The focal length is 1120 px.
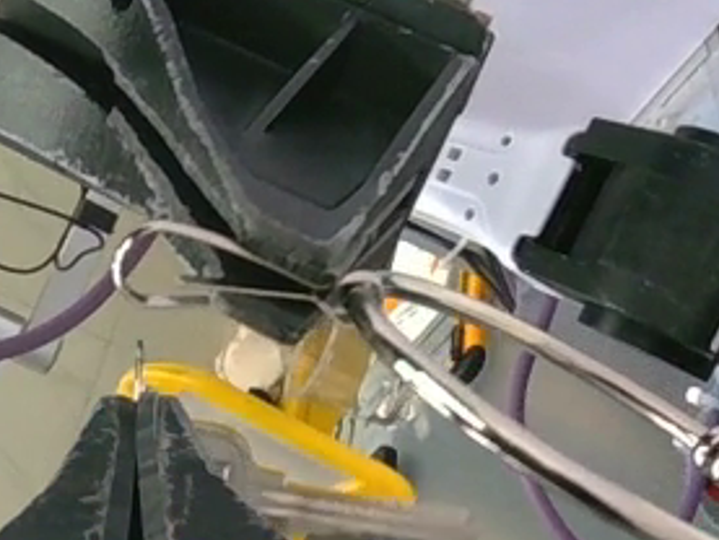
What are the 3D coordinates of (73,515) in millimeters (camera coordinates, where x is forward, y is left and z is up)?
(95, 25, -22)

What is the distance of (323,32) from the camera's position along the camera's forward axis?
0.732ft

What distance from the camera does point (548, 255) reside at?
452 mm

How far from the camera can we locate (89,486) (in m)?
0.103

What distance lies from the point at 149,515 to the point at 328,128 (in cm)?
11.5

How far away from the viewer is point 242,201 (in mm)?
160

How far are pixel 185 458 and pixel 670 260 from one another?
1.148 feet

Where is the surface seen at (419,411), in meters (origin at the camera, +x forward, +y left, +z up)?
(0.893, -0.041, -0.110)

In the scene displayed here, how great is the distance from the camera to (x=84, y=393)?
2.881 metres

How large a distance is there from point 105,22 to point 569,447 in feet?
1.666

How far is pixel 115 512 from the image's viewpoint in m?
0.097

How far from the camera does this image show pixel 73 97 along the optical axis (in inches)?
8.57

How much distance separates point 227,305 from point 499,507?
0.573 metres

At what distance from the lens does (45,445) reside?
2.745 m

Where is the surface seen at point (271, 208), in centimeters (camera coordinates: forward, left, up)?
(16.1, 1.3, 0.9)

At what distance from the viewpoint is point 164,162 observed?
18.7 cm
